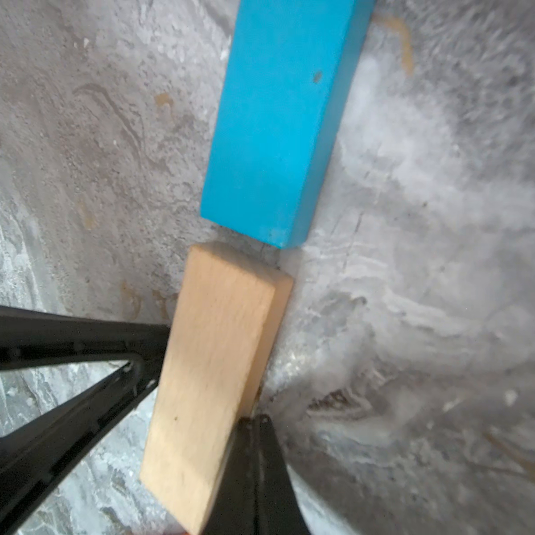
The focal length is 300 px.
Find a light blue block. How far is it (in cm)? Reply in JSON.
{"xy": [295, 39], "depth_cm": 6.7}
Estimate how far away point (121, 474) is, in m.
0.142
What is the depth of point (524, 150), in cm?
6.2
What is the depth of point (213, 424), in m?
0.086
